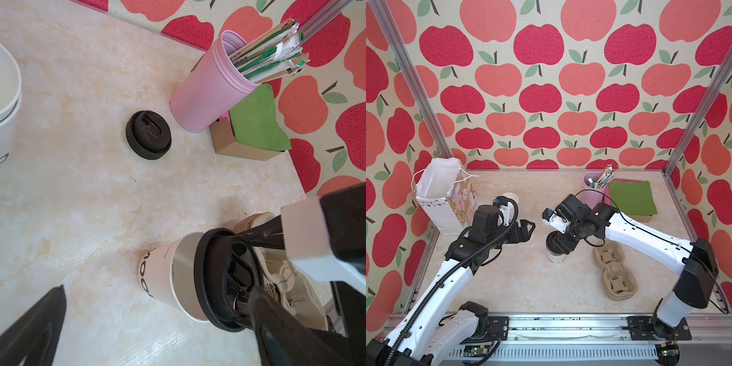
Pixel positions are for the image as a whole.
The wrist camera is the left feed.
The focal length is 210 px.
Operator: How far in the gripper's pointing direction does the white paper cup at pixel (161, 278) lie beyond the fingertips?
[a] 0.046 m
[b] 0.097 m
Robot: [b] 0.097 m
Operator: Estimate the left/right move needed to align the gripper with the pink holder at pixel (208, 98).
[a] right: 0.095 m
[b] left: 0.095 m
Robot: [a] right: 0.095 m
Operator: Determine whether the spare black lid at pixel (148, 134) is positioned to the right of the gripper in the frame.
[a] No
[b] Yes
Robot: [a] No
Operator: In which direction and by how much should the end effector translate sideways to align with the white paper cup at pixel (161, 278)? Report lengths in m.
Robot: right: 0.005 m
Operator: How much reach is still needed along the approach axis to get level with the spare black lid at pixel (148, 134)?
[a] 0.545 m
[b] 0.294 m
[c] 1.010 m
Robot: [b] 0.294 m
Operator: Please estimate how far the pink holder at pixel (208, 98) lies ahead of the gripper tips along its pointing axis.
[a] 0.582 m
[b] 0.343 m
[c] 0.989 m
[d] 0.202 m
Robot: [b] 0.343 m
